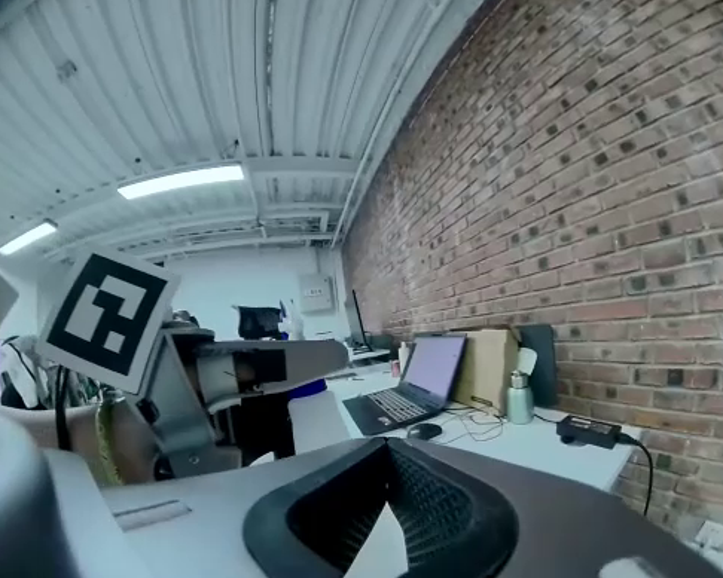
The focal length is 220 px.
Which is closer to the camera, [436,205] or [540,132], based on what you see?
[540,132]

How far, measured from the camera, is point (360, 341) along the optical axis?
4.779 ft

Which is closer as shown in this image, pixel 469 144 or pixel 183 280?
pixel 469 144

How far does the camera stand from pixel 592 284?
16.59 inches

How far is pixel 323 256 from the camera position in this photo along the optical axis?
351.7cm

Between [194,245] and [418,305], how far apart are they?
3124 millimetres

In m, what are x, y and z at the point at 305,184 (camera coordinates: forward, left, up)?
(2.501, 0.645, 1.191)

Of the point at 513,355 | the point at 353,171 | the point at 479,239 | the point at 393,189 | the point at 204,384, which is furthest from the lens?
the point at 353,171

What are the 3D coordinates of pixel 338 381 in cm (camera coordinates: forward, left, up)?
(128.4, 14.8, -55.1)

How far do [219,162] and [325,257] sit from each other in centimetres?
211.0

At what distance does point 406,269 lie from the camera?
1482 millimetres

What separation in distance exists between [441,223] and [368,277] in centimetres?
126.0

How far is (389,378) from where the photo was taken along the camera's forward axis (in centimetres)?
118.1

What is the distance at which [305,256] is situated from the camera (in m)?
3.461

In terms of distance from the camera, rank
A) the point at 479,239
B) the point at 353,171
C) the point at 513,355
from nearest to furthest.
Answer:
1. the point at 513,355
2. the point at 479,239
3. the point at 353,171

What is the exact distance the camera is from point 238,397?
0.355 feet

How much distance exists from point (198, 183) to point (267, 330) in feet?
4.978

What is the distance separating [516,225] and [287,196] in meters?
2.596

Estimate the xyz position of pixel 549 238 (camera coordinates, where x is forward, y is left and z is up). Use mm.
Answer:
(551, -566, 174)

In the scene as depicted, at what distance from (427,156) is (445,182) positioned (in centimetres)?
26.0

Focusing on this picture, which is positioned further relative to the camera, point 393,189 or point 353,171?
point 353,171

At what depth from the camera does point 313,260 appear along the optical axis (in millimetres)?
3473

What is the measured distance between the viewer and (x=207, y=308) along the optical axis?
9.765 ft
